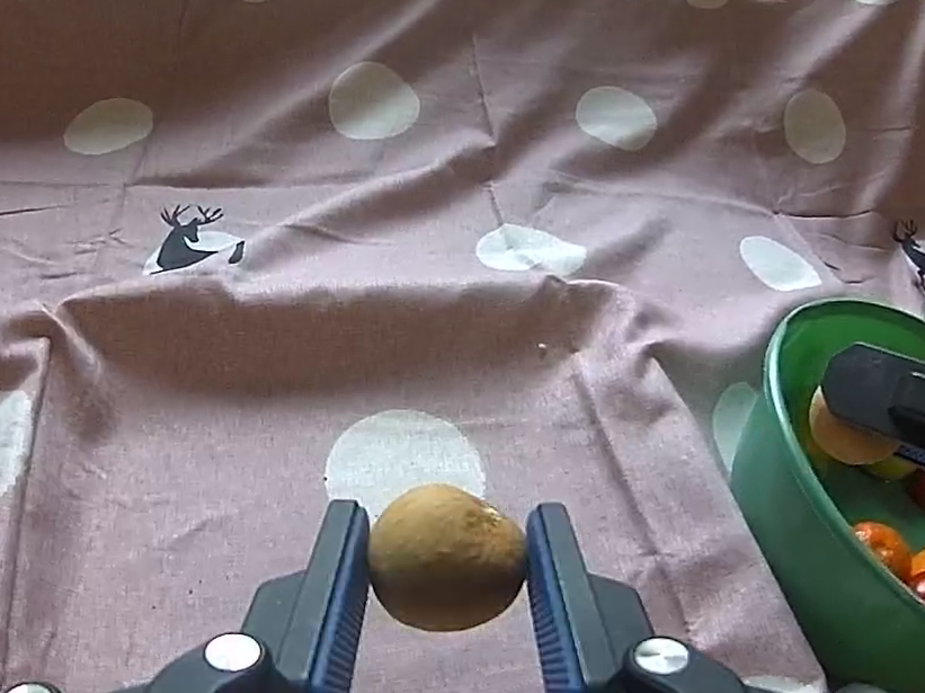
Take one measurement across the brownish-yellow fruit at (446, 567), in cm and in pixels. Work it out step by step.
Physical span ≈ 2.6 cm
Edges: (446, 483), (446, 632)
Span in the image = 632 − 483 = 149 px
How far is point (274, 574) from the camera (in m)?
0.238
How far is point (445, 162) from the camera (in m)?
0.436
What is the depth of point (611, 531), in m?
0.265
